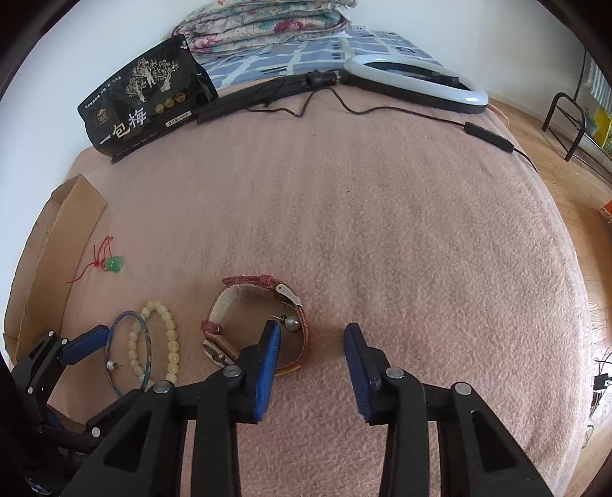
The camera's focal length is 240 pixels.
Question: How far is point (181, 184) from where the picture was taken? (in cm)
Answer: Looks like 20.9cm.

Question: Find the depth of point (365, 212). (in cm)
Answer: Maybe 16.0cm.

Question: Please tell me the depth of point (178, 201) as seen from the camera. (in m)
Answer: Estimated at 0.196m.

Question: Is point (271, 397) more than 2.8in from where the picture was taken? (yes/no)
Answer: Yes

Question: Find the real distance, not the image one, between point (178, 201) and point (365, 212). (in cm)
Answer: Looks like 17.2cm.

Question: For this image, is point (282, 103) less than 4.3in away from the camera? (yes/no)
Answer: No

